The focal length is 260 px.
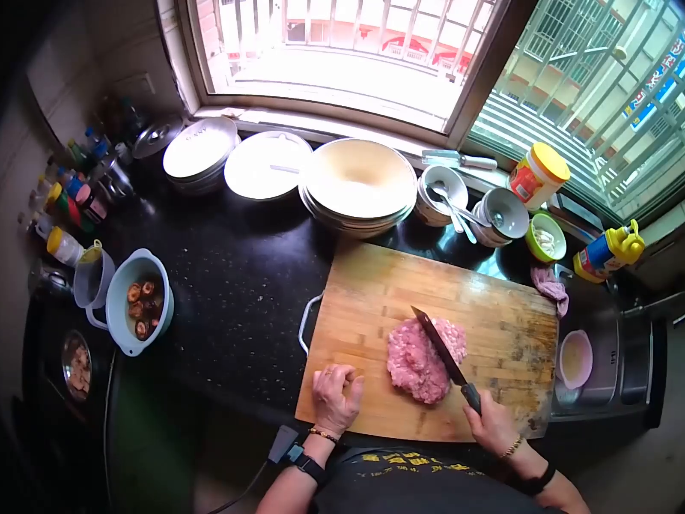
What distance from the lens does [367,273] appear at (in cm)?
49.9

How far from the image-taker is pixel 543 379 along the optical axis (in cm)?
40.5

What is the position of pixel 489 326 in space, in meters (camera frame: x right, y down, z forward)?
(0.296, 0.141, 0.458)

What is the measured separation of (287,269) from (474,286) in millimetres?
381

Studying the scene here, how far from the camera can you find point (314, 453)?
0.303m

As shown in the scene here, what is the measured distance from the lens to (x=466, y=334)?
45.2 centimetres

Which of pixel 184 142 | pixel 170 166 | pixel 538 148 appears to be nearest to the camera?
pixel 538 148

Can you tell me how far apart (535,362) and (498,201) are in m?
0.362

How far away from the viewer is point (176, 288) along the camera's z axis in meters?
0.491

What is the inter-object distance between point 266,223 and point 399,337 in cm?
36.8

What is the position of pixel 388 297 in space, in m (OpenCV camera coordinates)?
(0.086, 0.075, 0.482)

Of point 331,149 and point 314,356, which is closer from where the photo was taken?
point 314,356

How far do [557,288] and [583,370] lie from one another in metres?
0.408

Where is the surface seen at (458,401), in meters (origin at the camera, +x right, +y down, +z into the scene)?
(0.208, 0.266, 0.395)

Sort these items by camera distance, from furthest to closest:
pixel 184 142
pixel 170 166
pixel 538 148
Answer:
1. pixel 184 142
2. pixel 170 166
3. pixel 538 148

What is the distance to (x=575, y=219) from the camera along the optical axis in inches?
18.93

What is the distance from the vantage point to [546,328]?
44.4 centimetres

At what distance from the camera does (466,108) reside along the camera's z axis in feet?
1.432

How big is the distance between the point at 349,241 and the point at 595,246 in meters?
0.657

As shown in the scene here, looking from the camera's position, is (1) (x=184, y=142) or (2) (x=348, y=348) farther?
(1) (x=184, y=142)

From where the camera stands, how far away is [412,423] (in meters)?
0.382

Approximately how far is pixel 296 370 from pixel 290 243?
0.838 ft
